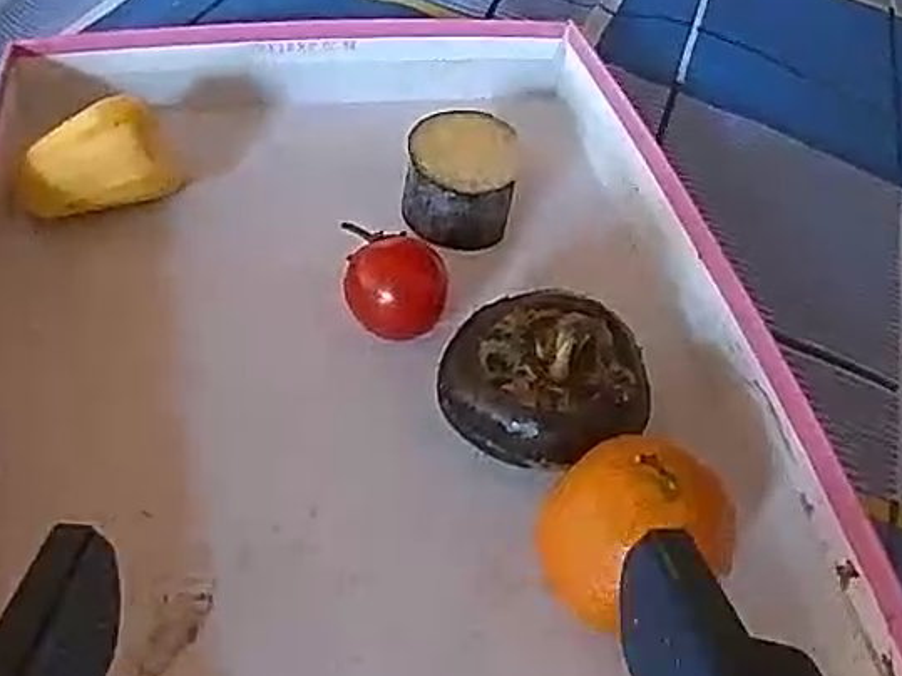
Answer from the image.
- If the arms must not cross, with one working from the image's left and the other from its right, which object goes to the left arm, the small red fruit located at [395, 285] or the dark lumpy fruit located at [543, 372]?
A. the small red fruit
B. the dark lumpy fruit
- A. the small red fruit
- Tapping the dark lumpy fruit located at [543, 372] on its right side as the camera sees it: will that move the dark lumpy fruit located at [543, 372] away from the small red fruit located at [395, 285]?
A. yes
B. no
- B. no
